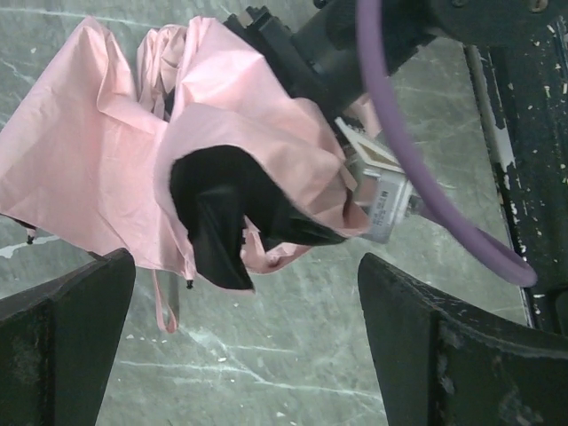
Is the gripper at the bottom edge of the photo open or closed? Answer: It's open.
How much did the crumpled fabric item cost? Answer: The photo doesn't show its price, so I can't tell.
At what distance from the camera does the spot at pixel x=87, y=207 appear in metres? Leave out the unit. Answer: 0.226
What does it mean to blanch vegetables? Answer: Boil them briefly, then cool them in ice water.
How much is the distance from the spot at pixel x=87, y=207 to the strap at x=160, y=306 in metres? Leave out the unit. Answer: 0.128
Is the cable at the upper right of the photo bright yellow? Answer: No, it's purple.
